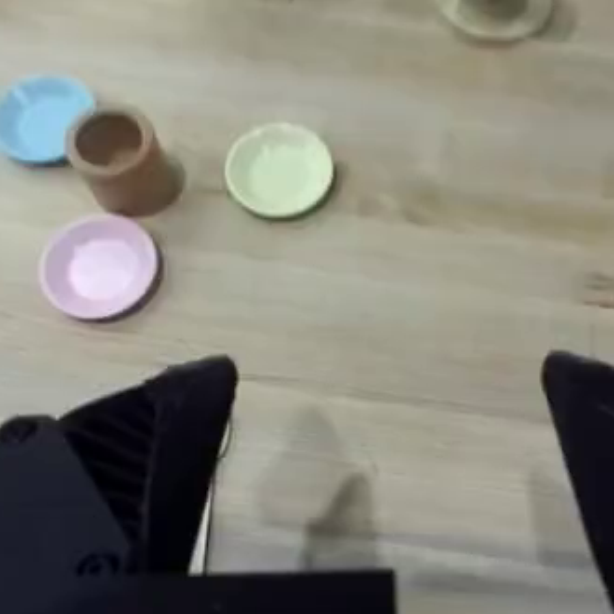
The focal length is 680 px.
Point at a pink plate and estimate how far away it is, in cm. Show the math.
Position in the image: (99, 266)
Endpoints: (38, 267), (160, 267)
Size in the image = 160 - 38 = 122 px
Actual size ≈ 8.4 cm
Depth = focal length × actual size / size in the image = 680 × 8.4 / 122 = 46.8 cm
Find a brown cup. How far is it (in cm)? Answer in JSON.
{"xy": [120, 159], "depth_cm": 49.3}
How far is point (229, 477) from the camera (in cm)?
43.5
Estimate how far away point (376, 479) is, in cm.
43.8
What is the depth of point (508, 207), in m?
0.51
